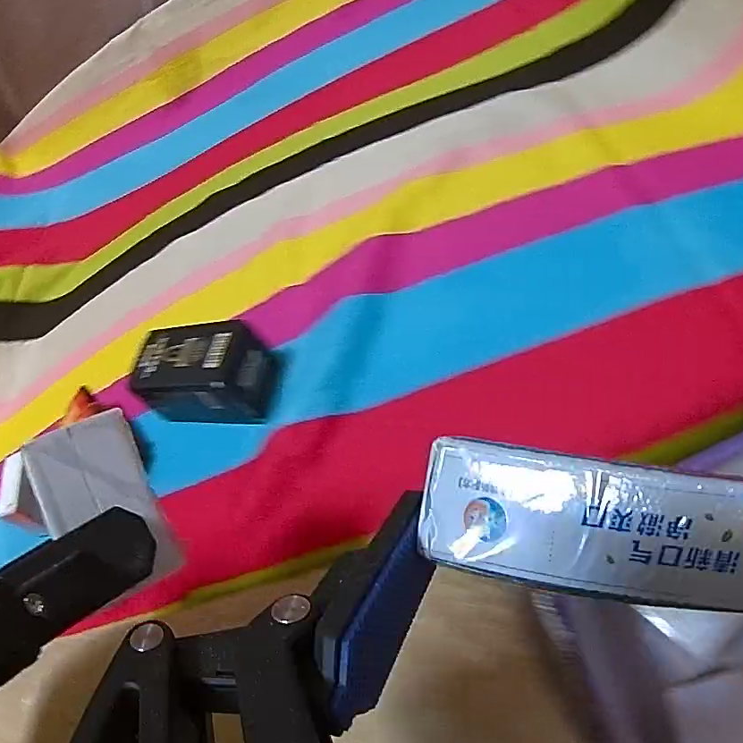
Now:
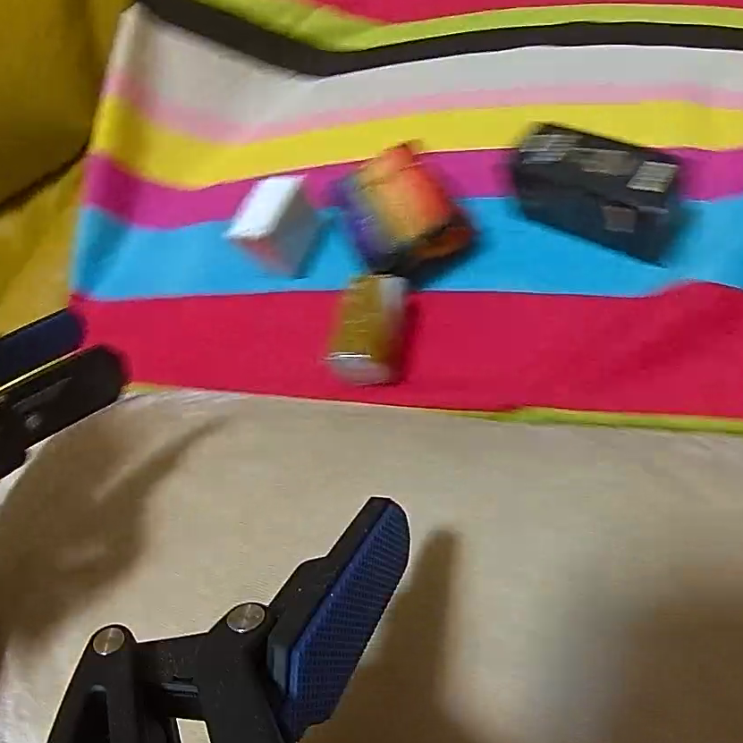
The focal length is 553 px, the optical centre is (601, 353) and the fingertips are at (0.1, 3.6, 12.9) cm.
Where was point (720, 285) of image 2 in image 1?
[301, 422]
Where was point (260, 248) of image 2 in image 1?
[17, 518]
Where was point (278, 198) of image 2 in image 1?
[14, 472]
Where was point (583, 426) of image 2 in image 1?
[227, 595]
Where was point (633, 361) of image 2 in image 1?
[250, 522]
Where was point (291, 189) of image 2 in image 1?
[20, 461]
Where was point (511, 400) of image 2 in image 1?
[186, 586]
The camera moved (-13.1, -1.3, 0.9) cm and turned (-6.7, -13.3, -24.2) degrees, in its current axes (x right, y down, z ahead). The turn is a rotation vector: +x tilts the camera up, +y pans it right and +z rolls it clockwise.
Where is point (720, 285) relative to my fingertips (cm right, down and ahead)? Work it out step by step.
Match in image 1: (301, 422)
Lens distortion: too large to triangulate
Estimated depth ≈ 24.2 cm
Right of the camera = (x - centre x) · depth / focal length = (720 - 601) · 24.2 / 553 = 5.2 cm
Down from the camera = (y - centre y) · depth / focal length = (285 - 353) · 24.2 / 553 = -3.0 cm
From the fingertips = (right, down, depth) - fingertips = (5.2, -3.0, 24.2) - (0.1, 3.6, 12.9) = (5.1, -6.6, 11.3) cm
Between the fingers? no
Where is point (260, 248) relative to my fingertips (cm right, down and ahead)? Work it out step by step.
Match in image 1: (17, 518)
Lens distortion: too large to triangulate
Estimated depth ≈ 25.2 cm
Right of the camera ≈ -18.3 cm
Down from the camera ≈ -5.7 cm
From the fingertips = (right, down, depth) - fingertips = (-18.3, -5.7, 25.2) - (0.1, 3.6, 12.9) = (-18.4, -9.3, 12.3) cm
Between the fingers? no
